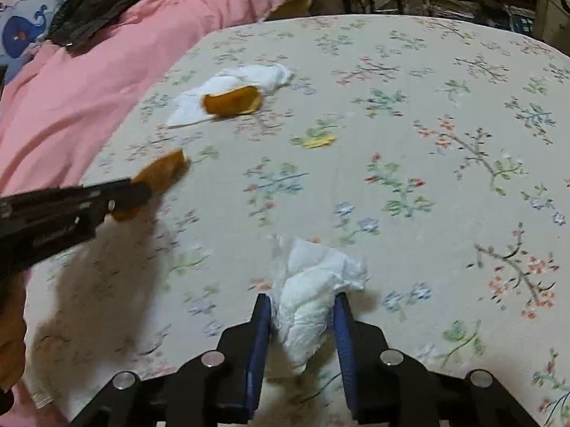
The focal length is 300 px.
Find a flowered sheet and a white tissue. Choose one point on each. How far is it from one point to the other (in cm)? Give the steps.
Flowered sheet: at (447, 152), depth ≈ 16.9 cm
White tissue: at (311, 274), depth ≈ 12.3 cm
Gap across the image ≈ 11.3 cm
Depth gap = 16.9 − 12.3 = 4.6 cm
Straight-line distance = √(gap across the image² + depth gap²) = √(11.3² + 4.6²) = 12.2 cm
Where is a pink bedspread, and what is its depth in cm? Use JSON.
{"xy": [60, 109], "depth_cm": 27.0}
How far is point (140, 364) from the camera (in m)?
0.144
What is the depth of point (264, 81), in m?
0.239
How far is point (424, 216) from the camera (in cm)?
15.2
